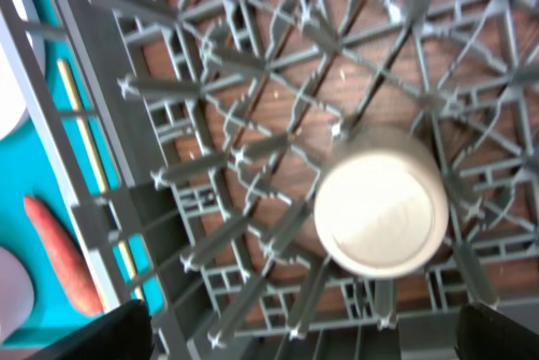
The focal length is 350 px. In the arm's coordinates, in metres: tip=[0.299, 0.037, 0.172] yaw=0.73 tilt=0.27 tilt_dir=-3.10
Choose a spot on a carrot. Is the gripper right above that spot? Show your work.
Carrot: at (69, 264)
Spot straight below the gripper: (332, 238)
Offset right in the picture ≈ -0.257 m
Offset up in the picture ≈ -0.092 m
Picture right, in the arm's axes = (cos(yaw), sin(yaw)) = (cos(0.73), sin(0.73)) = (0.745, 0.667)
Picture up, in the arm's axes = (-sin(yaw), cos(yaw)) = (-0.667, 0.745)
Move = offset right * picture right + offset up * picture up = -0.257 * (0.745, 0.667) + (-0.092) * (-0.667, 0.745) = (-0.130, -0.240) m
New position = tip + move = (0.299, 0.037) + (-0.130, -0.240) = (0.169, -0.203) m
Length of the move = sqrt((-0.130)^2 + (-0.240)^2) = 0.273 m
Lined up (within 0.02 m)? 0.273 >= 0.02, so no
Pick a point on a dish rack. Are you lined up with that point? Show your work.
Dish rack: at (355, 345)
Spot straight below the gripper: (332, 238)
Offset right in the picture ≈ 0.010 m
Offset up in the picture ≈ -0.116 m
Picture right, in the arm's axes = (cos(yaw), sin(yaw)) = (cos(0.73), sin(0.73)) = (0.745, 0.667)
Picture up, in the arm's axes = (-sin(yaw), cos(yaw)) = (-0.667, 0.745)
Move = offset right * picture right + offset up * picture up = 0.010 * (0.745, 0.667) + (-0.116) * (-0.667, 0.745) = (0.085, -0.080) m
New position = tip + move = (0.299, 0.037) + (0.085, -0.080) = (0.384, -0.043) m
Length of the move = sqrt(0.085^2 + (-0.080)^2) = 0.117 m
Lined up (within 0.02 m)? 0.117 >= 0.02, so no
